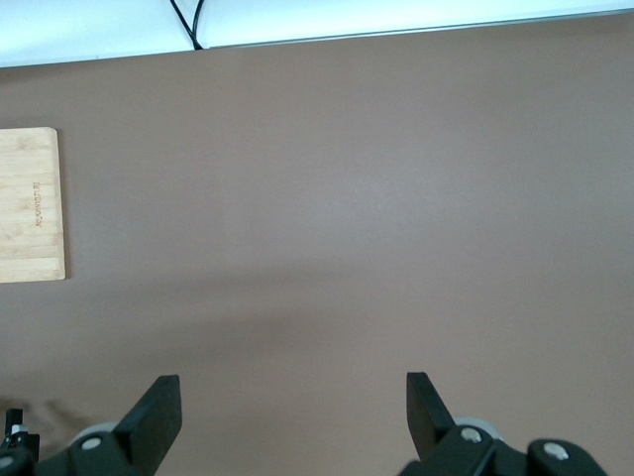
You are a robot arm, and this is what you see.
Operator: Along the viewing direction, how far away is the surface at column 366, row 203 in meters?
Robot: 0.605
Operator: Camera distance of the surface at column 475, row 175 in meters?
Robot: 0.602
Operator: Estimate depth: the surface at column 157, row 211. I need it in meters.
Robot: 0.609
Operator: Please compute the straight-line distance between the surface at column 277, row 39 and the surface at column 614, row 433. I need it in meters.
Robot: 0.823
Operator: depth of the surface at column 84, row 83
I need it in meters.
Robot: 0.607
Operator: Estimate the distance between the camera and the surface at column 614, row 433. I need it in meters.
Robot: 0.606
